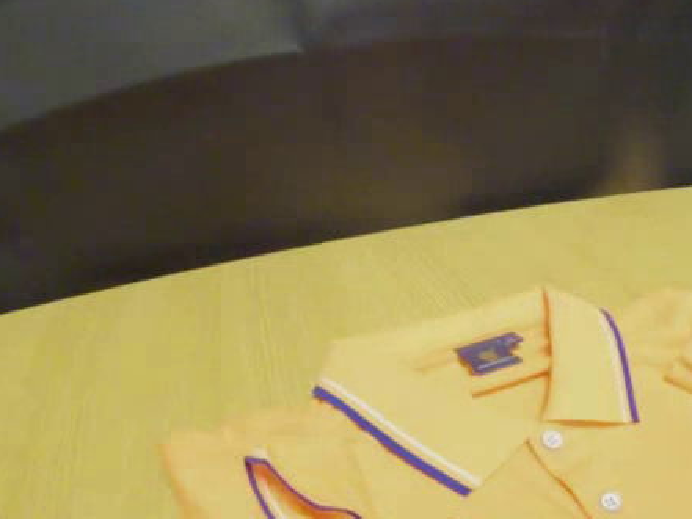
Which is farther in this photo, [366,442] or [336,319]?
[336,319]

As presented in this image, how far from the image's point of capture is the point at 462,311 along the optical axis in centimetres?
29.6

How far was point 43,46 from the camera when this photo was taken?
1.110 feet

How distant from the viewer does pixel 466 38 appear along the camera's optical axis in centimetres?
40.1

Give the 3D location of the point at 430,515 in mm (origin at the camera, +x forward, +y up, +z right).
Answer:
(174, -115, 34)

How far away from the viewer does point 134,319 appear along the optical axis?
35.2 cm

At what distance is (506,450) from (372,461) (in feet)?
0.197

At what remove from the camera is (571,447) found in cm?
19.1

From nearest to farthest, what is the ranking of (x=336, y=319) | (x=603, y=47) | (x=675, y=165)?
(x=336, y=319)
(x=603, y=47)
(x=675, y=165)

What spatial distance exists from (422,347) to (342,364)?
0.149 ft

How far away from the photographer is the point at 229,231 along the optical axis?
449 mm

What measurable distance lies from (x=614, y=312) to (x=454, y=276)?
118 millimetres

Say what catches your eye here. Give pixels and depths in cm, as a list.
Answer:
- shirt (691,510): 14.5 cm
- worktop (49,479): 20.8 cm

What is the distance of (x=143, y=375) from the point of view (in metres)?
0.288

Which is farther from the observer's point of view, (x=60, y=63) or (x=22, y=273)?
(x=22, y=273)

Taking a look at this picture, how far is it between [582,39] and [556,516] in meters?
0.472

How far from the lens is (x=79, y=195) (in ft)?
1.327

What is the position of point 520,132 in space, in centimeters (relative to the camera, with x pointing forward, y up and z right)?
(45.5, 14.4, 16.7)
